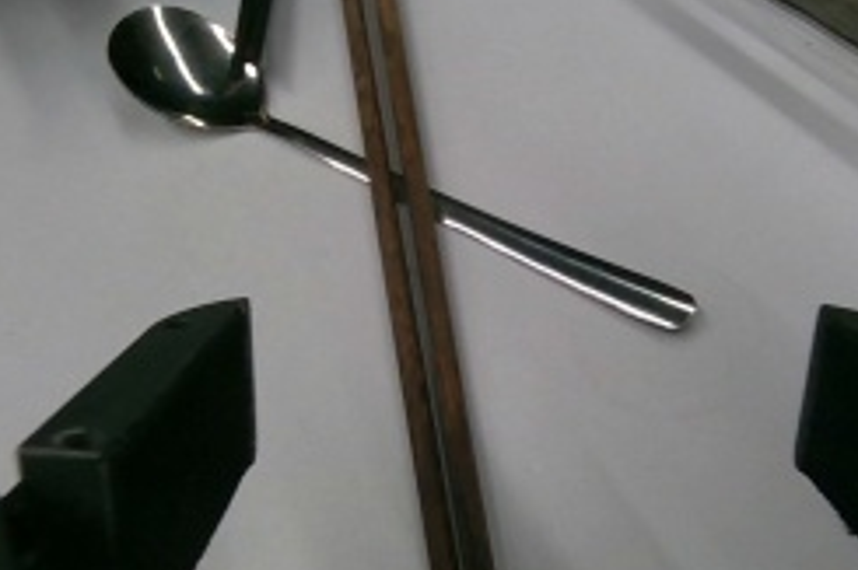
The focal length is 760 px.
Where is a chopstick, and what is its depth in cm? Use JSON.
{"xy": [453, 512], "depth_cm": 14.5}
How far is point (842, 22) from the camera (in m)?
0.20
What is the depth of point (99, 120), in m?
0.23
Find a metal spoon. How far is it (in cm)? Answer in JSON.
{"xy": [169, 50], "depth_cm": 22.0}
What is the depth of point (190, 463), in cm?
7.9
